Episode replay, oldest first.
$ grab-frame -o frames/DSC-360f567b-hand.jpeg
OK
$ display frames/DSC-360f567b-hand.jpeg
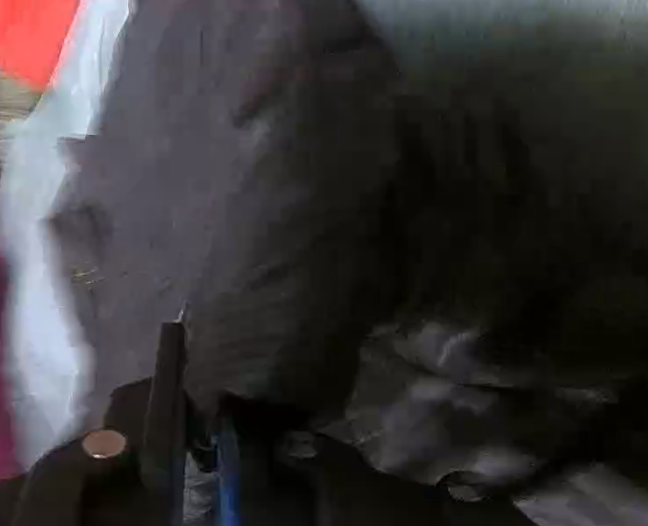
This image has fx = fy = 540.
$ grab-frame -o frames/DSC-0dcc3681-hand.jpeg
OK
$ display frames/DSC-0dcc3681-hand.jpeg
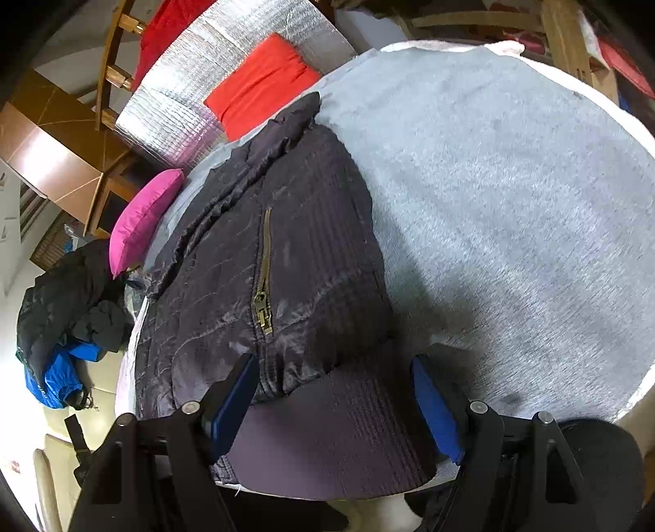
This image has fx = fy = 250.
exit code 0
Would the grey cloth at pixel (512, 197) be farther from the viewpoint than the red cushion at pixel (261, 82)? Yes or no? no
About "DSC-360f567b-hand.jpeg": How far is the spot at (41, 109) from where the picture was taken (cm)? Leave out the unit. 46.2
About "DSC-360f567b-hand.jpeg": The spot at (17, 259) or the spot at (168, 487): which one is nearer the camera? spot at (168, 487)
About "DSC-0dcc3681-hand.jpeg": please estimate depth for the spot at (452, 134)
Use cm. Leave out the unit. 16.5
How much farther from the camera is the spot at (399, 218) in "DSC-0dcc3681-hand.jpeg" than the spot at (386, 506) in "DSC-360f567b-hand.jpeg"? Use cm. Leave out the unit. 8.7
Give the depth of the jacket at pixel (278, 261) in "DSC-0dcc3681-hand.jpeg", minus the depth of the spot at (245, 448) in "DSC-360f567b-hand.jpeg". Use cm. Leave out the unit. 9.6
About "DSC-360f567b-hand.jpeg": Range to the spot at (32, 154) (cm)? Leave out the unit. 45.6
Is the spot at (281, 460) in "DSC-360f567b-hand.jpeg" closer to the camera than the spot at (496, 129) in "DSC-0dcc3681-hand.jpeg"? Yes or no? yes
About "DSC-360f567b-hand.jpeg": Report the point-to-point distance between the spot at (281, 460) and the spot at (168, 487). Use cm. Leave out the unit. 1.9
